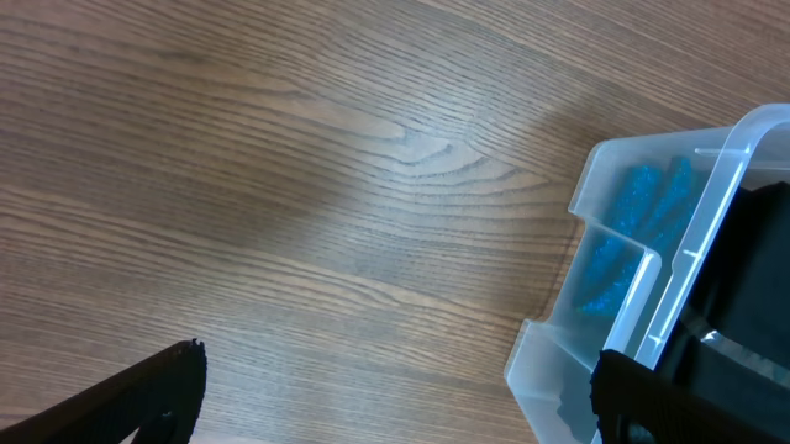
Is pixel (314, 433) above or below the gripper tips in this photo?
below
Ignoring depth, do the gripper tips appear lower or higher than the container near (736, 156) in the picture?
lower
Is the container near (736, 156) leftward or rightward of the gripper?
right
